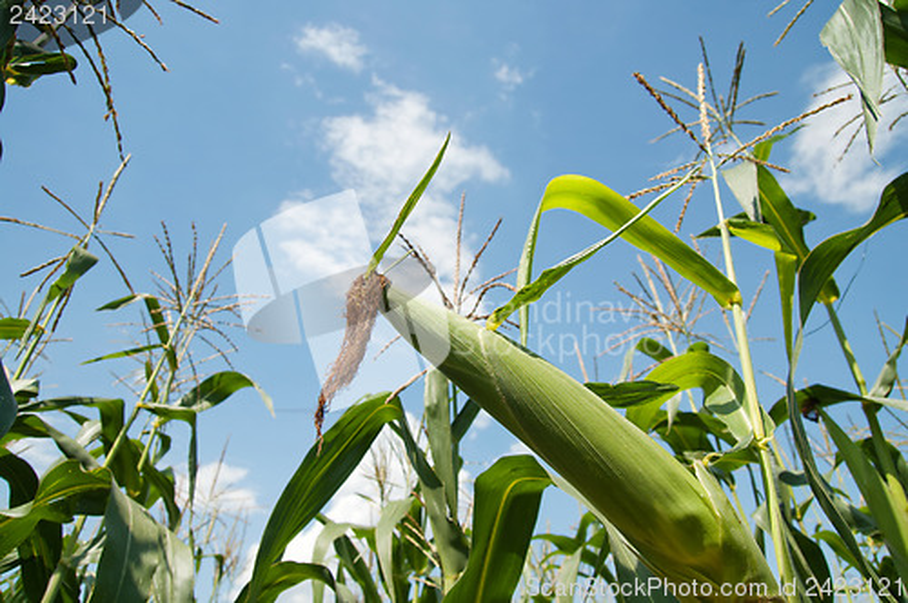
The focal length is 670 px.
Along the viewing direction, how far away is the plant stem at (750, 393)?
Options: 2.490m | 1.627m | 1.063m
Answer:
1.063m
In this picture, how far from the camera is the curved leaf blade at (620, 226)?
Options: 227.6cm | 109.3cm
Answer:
109.3cm
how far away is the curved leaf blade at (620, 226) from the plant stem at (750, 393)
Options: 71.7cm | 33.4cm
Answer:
33.4cm
